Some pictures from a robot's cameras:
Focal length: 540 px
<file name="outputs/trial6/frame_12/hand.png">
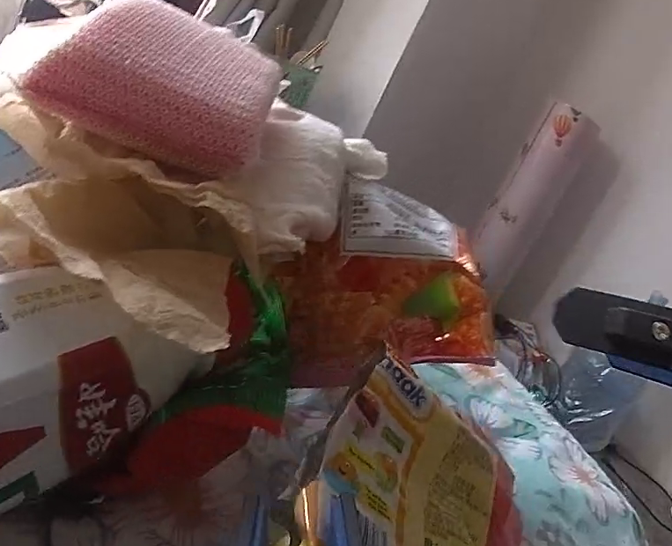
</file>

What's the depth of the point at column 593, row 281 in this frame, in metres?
1.6 m.

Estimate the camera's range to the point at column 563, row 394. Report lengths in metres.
1.5 m.

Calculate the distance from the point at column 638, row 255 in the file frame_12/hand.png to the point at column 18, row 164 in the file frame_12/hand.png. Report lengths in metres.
1.7 m.

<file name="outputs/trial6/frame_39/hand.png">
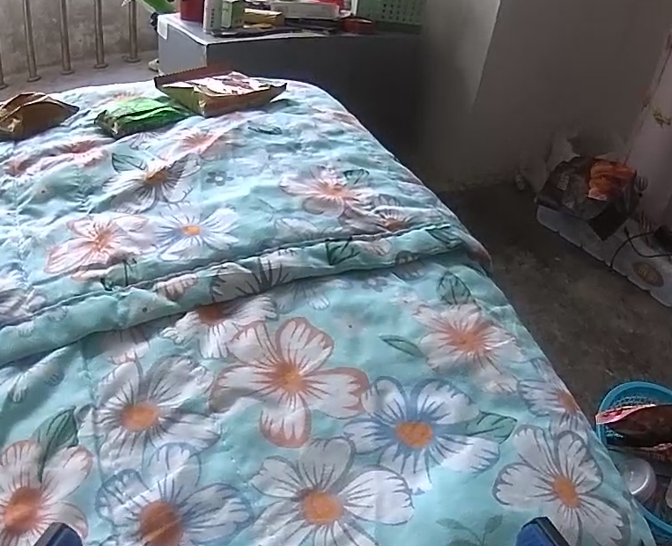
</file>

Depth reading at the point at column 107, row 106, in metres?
0.5 m.

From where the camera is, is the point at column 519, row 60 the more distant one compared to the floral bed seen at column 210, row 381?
Yep.

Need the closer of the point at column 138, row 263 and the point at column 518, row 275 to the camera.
The point at column 138, row 263.

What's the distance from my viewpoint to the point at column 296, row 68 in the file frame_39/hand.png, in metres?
1.2 m.

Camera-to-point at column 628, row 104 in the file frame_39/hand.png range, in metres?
1.5 m.

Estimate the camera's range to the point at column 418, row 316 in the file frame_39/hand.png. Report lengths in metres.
0.3 m.

